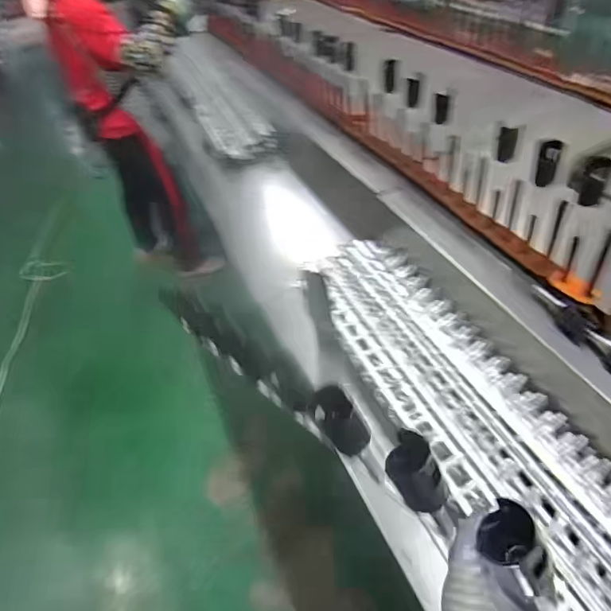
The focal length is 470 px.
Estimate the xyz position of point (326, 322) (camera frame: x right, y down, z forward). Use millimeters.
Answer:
(45, 36, 1002)

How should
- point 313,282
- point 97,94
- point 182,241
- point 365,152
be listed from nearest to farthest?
1. point 313,282
2. point 365,152
3. point 97,94
4. point 182,241

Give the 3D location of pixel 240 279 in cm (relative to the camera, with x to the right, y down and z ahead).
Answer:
(-26.2, -10.5, 191.7)

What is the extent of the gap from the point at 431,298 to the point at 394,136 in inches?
17.21

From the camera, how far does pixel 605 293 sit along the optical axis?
0.769m

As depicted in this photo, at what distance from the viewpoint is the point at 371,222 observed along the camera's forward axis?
5.561ft

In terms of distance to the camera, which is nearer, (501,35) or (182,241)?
(501,35)

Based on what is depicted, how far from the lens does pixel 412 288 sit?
107.5cm

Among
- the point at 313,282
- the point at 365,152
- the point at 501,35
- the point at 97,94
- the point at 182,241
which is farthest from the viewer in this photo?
the point at 182,241

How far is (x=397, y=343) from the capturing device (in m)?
1.007

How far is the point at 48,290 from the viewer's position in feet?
7.617

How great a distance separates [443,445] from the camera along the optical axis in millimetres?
811

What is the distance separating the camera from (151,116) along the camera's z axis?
2.227 metres

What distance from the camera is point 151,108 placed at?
2241mm

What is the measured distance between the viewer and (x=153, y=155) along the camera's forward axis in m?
2.020

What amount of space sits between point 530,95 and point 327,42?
66.9 cm

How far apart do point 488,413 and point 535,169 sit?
1.404 feet

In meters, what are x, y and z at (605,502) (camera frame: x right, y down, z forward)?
(0.443, 0.290, 0.699)

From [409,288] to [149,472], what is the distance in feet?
3.818

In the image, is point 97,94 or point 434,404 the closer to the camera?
point 434,404

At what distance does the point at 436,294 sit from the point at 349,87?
0.668 metres

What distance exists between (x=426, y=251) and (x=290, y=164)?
81.6 cm
